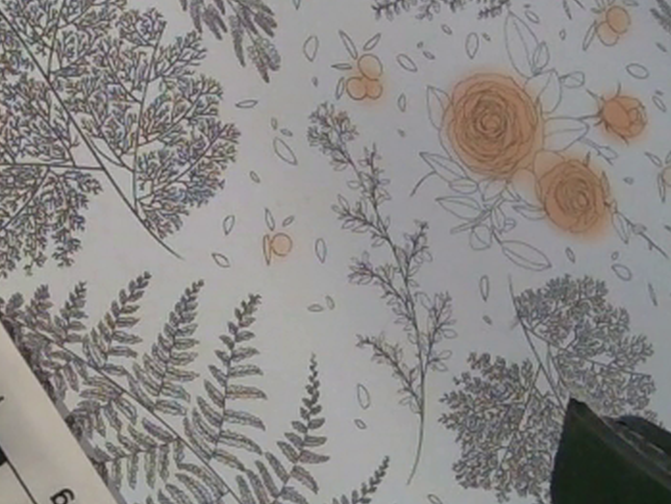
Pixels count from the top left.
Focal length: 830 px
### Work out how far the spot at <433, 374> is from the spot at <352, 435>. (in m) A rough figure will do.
0.04

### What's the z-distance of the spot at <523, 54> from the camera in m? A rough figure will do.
0.32

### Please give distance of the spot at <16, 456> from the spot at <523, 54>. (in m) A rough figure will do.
0.23

